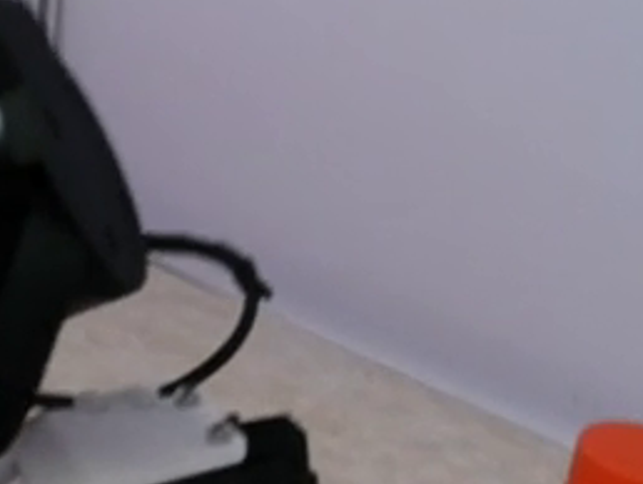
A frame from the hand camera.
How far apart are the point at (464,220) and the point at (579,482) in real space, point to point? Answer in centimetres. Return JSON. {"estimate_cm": 33.0}
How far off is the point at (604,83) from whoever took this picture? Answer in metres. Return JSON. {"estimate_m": 0.693}
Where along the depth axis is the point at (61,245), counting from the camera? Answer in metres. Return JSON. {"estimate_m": 0.235}
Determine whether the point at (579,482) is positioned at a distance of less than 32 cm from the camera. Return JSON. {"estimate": false}
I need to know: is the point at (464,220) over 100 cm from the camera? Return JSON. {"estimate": false}
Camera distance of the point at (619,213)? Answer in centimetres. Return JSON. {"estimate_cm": 69.9}
